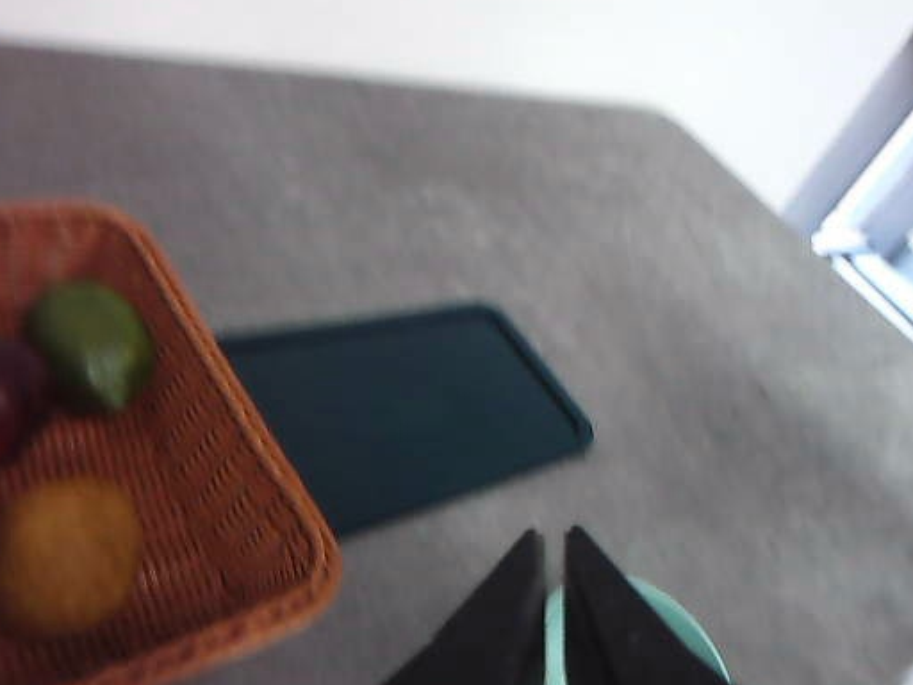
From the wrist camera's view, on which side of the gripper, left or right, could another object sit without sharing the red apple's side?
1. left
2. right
2

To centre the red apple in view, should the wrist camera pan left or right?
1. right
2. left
2

